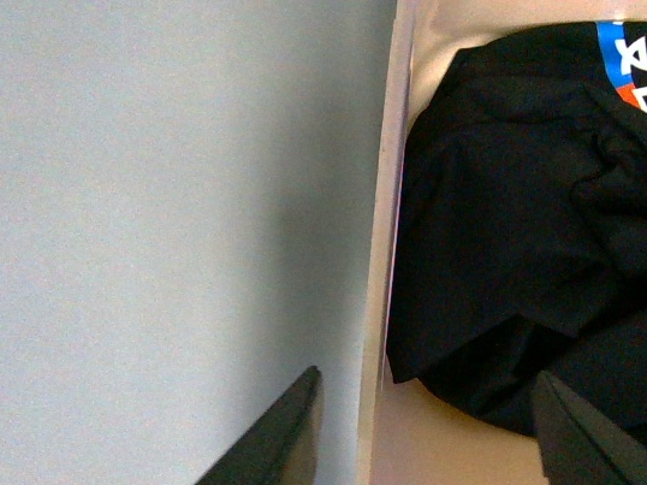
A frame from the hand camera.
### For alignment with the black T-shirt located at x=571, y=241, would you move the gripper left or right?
right

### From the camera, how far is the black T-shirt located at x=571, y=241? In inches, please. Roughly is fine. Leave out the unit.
10

